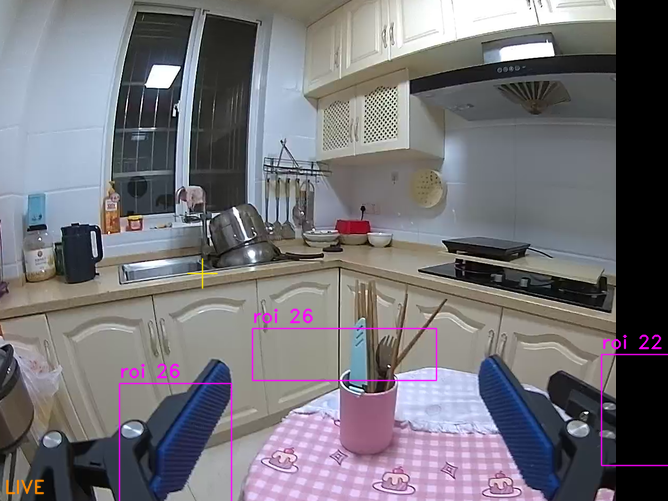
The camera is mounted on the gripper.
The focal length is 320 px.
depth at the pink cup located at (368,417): 38.2 cm
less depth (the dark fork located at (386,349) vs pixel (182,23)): the dark fork located at (386,349)
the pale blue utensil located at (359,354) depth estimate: 44.5 cm
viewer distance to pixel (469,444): 37.6 cm
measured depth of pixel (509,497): 25.4 cm
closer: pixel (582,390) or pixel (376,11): pixel (582,390)
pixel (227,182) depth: 186.3 cm
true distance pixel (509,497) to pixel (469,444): 12.4 cm
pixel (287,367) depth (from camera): 142.5 cm
